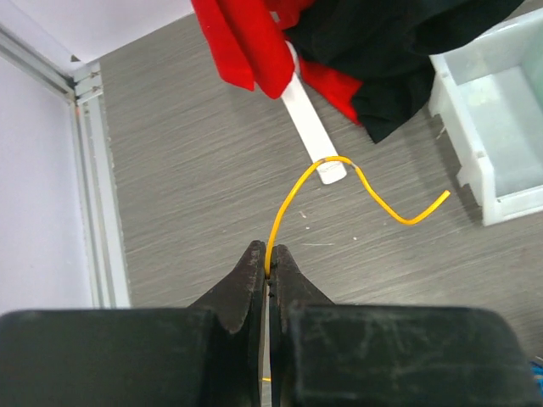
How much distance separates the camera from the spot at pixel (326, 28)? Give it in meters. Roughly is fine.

0.35 meters

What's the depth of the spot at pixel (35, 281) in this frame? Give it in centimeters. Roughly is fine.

46 centimeters

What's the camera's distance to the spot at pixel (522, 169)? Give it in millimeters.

384 millimeters

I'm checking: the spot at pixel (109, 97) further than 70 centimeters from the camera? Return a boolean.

false

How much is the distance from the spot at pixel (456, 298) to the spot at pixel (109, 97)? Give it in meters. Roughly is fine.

0.55 meters

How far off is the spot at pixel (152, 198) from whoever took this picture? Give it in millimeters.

500 millimeters

